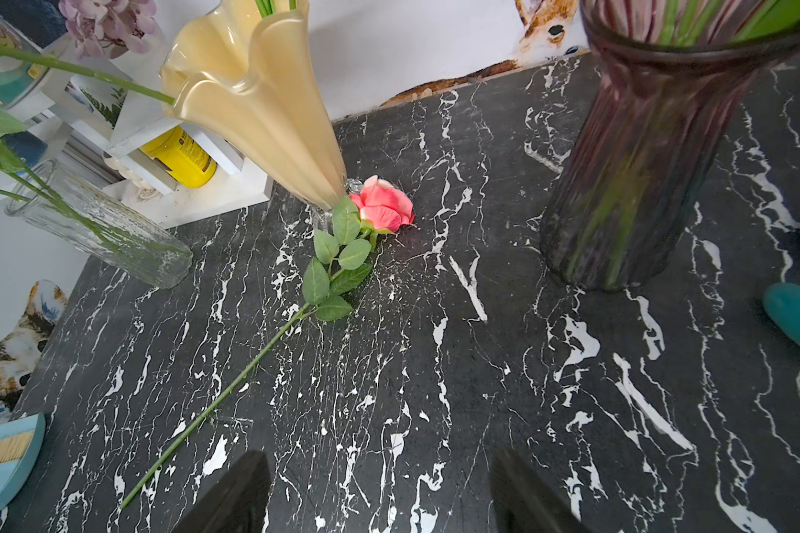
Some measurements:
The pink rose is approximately 0.05 meters in width.
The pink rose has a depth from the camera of 0.37 meters.
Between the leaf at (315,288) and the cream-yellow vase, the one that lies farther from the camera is the leaf.
